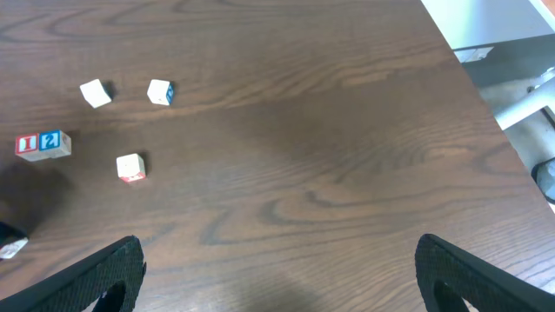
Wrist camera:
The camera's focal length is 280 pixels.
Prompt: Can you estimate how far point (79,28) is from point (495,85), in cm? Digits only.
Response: 205.5

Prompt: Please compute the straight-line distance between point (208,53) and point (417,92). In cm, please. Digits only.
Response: 41.3

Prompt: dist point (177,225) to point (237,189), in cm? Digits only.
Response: 10.5

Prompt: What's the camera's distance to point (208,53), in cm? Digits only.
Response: 54.1

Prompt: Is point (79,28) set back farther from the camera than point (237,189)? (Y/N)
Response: Y

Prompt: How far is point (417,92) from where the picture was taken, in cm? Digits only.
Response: 55.0

